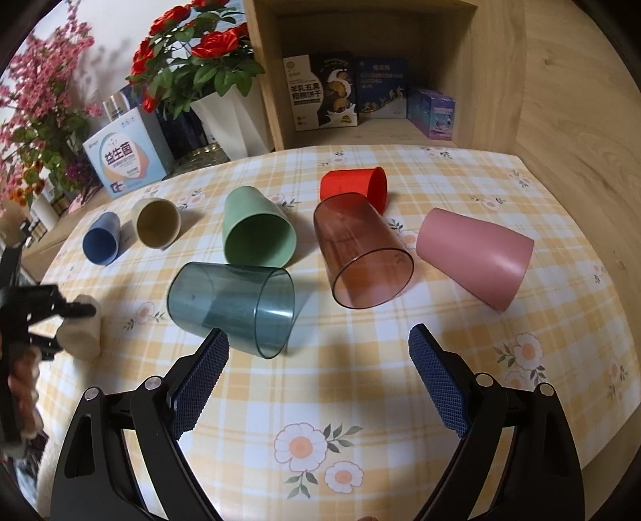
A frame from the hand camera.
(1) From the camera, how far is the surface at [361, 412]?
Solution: 6.1 in
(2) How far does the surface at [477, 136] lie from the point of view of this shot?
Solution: 15.5 in
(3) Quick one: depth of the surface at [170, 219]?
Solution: 12.2 in
